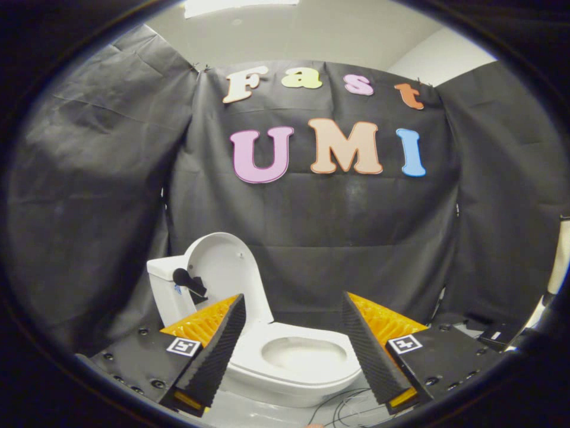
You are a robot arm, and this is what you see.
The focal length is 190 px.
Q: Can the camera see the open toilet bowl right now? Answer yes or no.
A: yes
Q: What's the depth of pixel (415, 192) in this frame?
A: Along the camera's viewing axis, pixel (415, 192) is 31.4 inches out.
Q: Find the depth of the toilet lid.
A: The camera depth at the toilet lid is 23.0 inches.
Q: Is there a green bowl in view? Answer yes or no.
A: no
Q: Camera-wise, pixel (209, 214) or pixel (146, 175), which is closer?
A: In the depth comparison of pixel (209, 214) and pixel (146, 175), the closer one is pixel (146, 175).
